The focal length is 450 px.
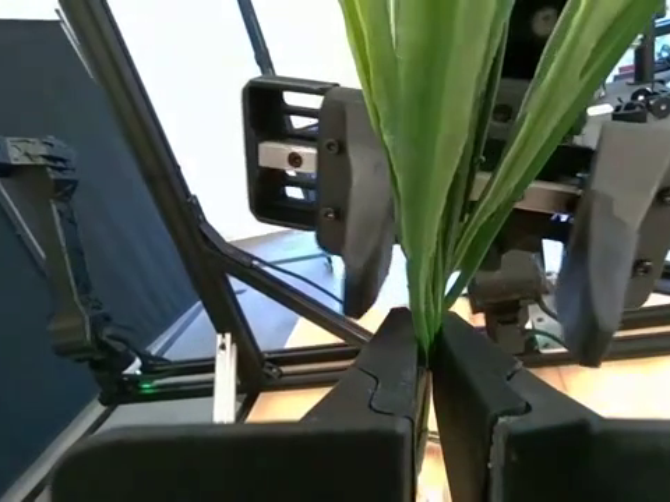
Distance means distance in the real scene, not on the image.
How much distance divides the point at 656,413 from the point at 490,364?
19.39 inches

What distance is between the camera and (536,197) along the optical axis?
14.9 cm

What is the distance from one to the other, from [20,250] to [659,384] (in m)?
2.483

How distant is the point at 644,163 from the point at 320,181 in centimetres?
10.0

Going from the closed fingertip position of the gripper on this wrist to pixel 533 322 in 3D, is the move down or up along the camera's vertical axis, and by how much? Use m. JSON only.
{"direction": "down", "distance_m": 0.075}

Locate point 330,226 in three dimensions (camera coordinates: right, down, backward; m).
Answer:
(-0.001, -0.009, -0.164)

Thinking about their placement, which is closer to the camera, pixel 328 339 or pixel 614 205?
pixel 614 205

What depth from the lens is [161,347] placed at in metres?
2.857

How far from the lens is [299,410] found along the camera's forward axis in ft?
2.007

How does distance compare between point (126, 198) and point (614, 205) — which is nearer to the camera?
point (614, 205)

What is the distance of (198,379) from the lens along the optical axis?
2.403 ft

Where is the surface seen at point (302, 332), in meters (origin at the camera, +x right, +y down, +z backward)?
(-0.052, 0.137, -0.770)

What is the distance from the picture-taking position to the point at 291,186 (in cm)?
18.8

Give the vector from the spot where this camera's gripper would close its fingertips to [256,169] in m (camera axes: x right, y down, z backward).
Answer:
(-0.053, -0.050, -0.072)

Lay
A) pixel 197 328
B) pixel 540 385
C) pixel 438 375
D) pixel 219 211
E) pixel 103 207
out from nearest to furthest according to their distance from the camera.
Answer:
pixel 540 385 → pixel 438 375 → pixel 103 207 → pixel 197 328 → pixel 219 211

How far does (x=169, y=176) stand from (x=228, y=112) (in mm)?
2933

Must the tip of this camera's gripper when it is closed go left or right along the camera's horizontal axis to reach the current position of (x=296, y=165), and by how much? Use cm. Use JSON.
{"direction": "left", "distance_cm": 3.7}

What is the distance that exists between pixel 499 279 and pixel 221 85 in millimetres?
3126

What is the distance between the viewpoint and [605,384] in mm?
483

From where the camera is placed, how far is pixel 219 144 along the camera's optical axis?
3404 millimetres

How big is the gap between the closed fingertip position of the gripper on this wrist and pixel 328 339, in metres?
0.633

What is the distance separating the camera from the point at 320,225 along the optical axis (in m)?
0.167

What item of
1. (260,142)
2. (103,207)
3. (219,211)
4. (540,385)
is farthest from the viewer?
(219,211)

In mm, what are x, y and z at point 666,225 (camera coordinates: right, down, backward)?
(101, -8, -127)

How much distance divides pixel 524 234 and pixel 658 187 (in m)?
0.053

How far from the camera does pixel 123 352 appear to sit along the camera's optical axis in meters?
0.740

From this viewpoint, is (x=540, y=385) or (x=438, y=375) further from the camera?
(x=438, y=375)
